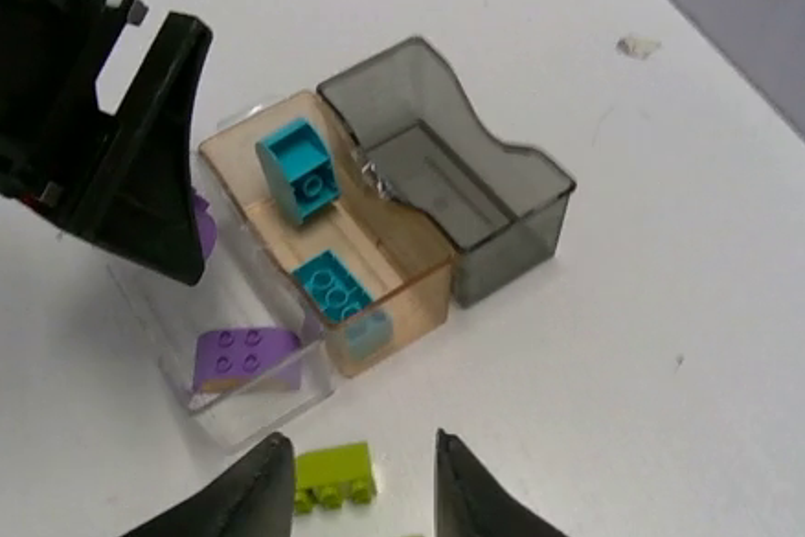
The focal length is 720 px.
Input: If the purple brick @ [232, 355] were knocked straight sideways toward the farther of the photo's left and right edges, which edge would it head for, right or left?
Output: right
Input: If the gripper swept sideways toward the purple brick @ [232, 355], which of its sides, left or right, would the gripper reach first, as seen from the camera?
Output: right
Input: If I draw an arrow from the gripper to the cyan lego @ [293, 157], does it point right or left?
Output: left
